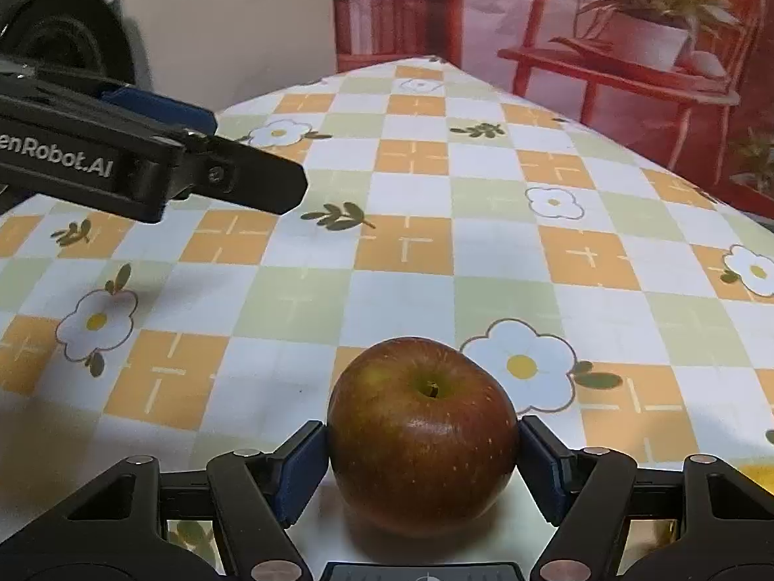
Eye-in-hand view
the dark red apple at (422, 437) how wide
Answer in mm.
51 millimeters.
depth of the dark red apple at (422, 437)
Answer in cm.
11.8 centimeters.
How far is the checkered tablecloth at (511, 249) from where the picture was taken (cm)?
28.6 centimeters.
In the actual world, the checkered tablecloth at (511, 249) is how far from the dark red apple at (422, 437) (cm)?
19.0 centimeters.
